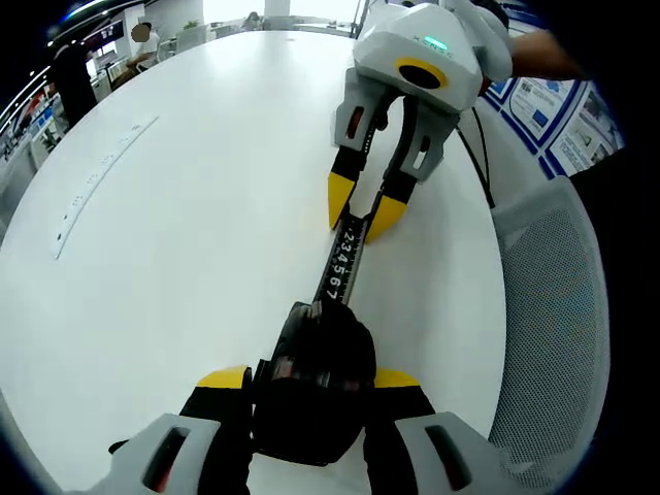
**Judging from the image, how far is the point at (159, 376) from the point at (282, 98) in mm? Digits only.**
416

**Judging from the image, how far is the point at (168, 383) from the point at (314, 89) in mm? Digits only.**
482

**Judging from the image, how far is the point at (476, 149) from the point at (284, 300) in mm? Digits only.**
2326

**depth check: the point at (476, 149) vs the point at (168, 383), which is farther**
point at (476, 149)

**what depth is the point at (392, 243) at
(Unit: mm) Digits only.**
196

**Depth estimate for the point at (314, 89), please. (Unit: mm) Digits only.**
318

